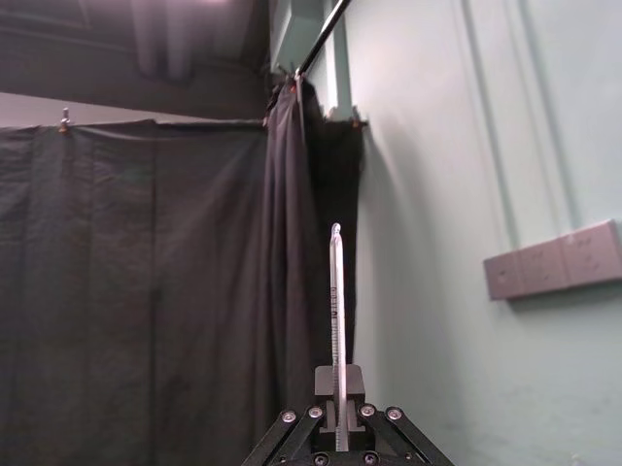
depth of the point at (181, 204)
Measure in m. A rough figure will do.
1.25 meters
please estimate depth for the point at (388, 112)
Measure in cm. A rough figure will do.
127 centimeters
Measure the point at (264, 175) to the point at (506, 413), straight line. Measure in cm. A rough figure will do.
97 centimeters
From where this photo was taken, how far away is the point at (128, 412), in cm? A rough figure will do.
107 centimeters
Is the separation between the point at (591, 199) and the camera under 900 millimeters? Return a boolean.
true
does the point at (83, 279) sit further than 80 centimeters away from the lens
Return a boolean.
true
